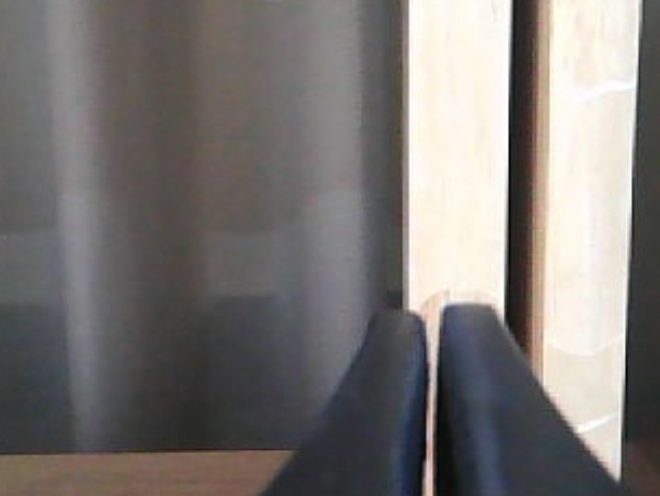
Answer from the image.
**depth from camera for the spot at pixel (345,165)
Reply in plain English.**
The spot at pixel (345,165) is at a depth of 58.4 centimeters.

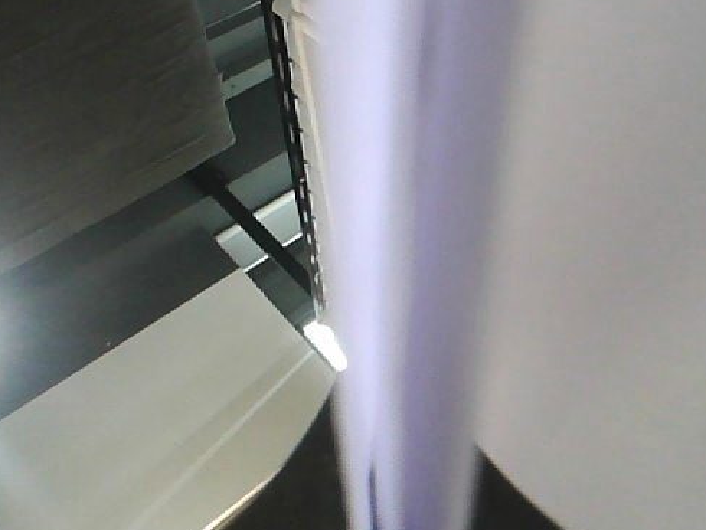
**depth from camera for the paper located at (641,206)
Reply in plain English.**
The paper located at (641,206) is at a depth of 36.9 centimeters.

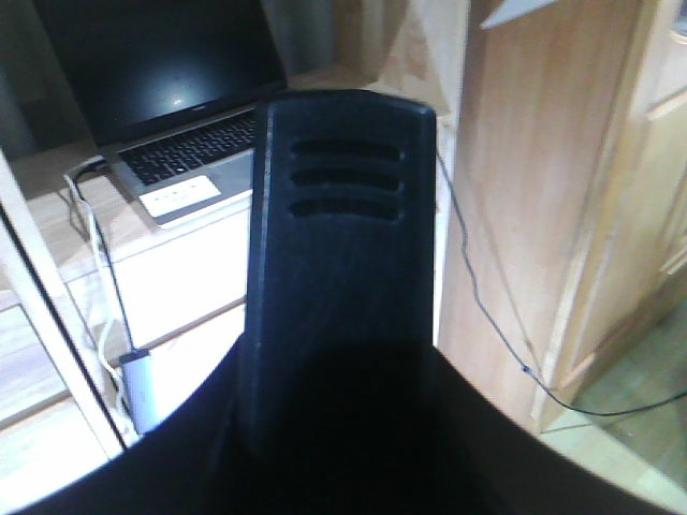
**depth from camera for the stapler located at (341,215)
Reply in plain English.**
The stapler located at (341,215) is at a depth of 9.6 centimeters.

